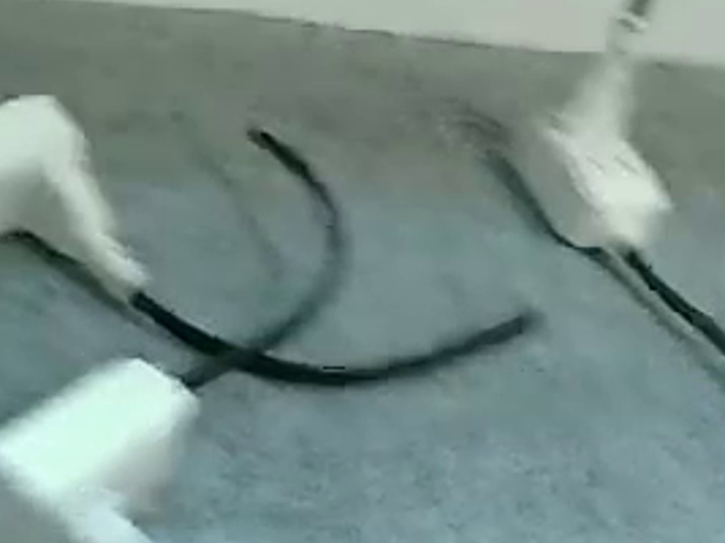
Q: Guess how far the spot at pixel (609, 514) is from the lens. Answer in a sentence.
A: Measured from the camera, the spot at pixel (609, 514) is 30.6cm away.
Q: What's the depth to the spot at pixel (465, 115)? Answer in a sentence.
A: The distance between the lens and the spot at pixel (465, 115) is 45.5cm.
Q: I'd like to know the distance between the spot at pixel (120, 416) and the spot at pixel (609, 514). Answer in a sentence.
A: Going straight from the spot at pixel (120, 416) to the spot at pixel (609, 514) covers 12.9cm.
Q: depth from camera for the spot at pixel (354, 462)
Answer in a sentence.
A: Looking through the camera, the spot at pixel (354, 462) is about 29.2cm away.
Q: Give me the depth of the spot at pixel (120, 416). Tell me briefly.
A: The depth of the spot at pixel (120, 416) is 24.2cm.
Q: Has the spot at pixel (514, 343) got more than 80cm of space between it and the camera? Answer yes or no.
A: no
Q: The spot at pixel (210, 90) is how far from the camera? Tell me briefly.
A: The depth of the spot at pixel (210, 90) is 41.9cm.
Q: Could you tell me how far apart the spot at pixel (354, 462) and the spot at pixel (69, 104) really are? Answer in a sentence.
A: The actual distance between the spot at pixel (354, 462) and the spot at pixel (69, 104) is close to 16.3cm.
